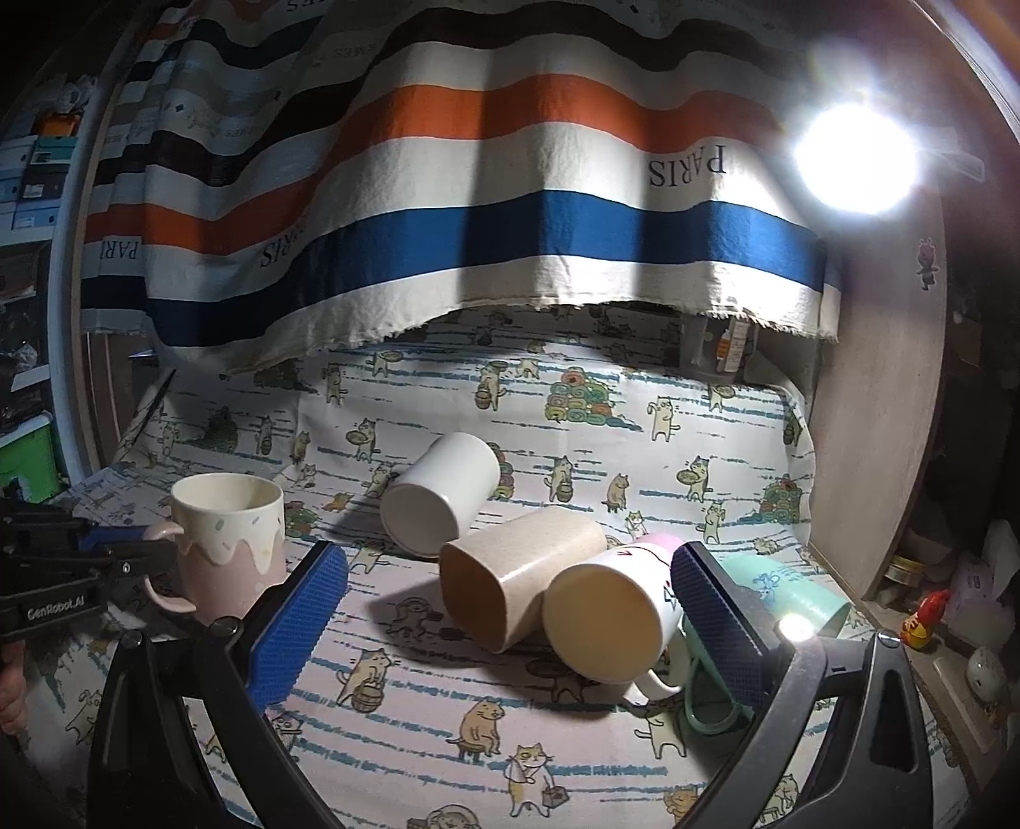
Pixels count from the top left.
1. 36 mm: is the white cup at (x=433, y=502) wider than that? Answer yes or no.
yes
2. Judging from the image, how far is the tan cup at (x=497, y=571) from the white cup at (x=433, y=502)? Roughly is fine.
roughly 106 mm
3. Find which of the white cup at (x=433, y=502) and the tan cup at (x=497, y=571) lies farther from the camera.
the white cup
